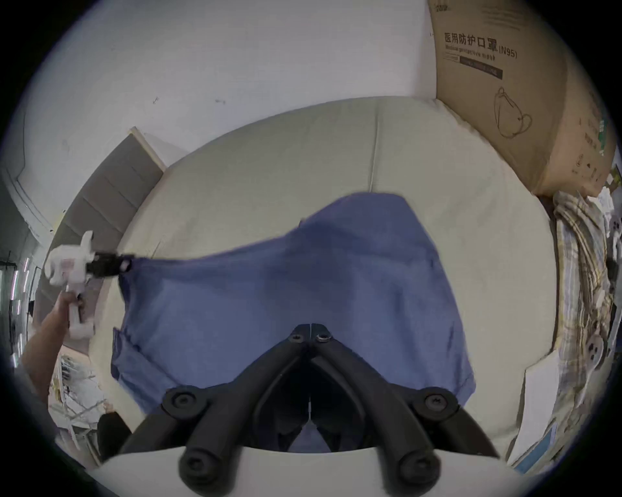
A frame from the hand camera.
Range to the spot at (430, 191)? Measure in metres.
0.243 m
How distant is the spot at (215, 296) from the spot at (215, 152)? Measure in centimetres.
61.5 cm
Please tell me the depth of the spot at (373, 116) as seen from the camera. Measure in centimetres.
42.2 cm
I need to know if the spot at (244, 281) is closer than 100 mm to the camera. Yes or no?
No
